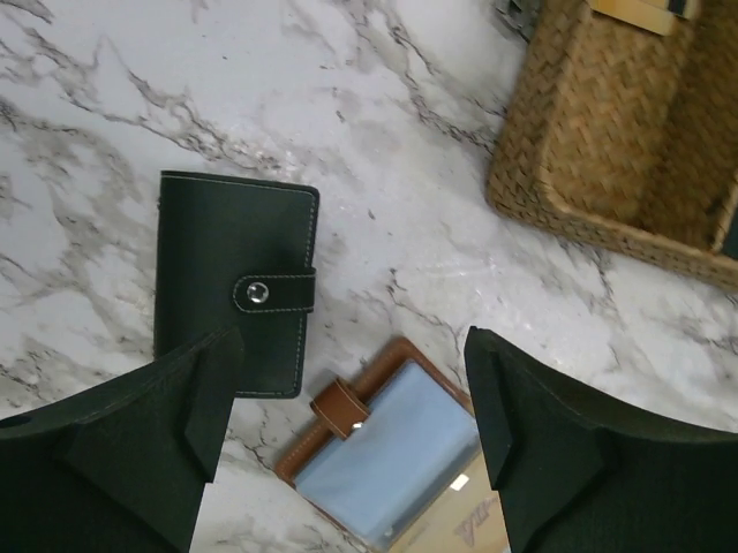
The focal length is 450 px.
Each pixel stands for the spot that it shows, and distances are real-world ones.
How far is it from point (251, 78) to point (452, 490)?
0.251m

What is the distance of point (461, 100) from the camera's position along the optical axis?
0.816 ft

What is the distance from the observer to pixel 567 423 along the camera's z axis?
0.246 ft

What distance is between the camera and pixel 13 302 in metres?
0.222

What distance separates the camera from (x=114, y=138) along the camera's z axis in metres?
0.222

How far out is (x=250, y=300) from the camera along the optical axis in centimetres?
20.9

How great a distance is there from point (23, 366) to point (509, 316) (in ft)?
0.859

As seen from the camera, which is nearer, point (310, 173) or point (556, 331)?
point (310, 173)

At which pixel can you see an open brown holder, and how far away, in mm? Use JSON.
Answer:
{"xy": [392, 449], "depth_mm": 249}

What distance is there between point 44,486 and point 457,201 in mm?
227

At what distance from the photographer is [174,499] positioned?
10.0 centimetres

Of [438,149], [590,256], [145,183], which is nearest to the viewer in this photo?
[145,183]

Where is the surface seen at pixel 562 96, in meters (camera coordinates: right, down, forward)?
(0.081, -0.080, 0.192)

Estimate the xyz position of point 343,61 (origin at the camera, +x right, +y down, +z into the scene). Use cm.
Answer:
(-1.6, -11.6, 23.6)

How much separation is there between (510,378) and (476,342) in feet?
0.111

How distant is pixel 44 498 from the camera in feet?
0.201

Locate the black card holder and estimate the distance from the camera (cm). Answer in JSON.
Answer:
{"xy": [236, 294], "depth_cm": 20.7}

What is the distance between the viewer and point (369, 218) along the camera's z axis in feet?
0.811

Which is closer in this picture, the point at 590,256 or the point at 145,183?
the point at 145,183
